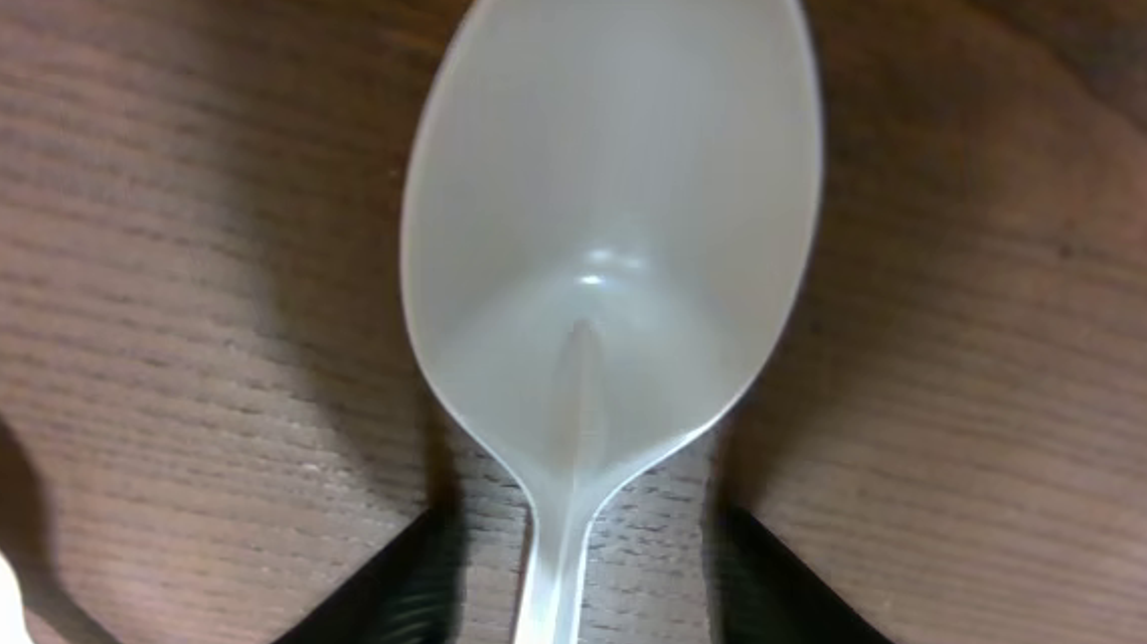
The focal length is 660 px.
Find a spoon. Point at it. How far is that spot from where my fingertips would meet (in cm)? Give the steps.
Where the fingertips would meet: pixel (572, 540), depth: about 9.5 cm
Spoon: pixel (610, 196), depth: about 6.6 cm
Ahead = object depth - fingertip depth = 6.6 - 9.5 = -2.9 cm
Right of the fingertips: about 0.4 cm
Down from the fingertips: about -4.5 cm
Total distance = sqrt(ahead^2 + right^2 + down^2) = sqrt((-2.9)^2 + 0.4^2 + (-4.5)^2) = 5.4 cm
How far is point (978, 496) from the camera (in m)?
0.095
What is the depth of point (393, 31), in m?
0.060
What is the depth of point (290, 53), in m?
0.061
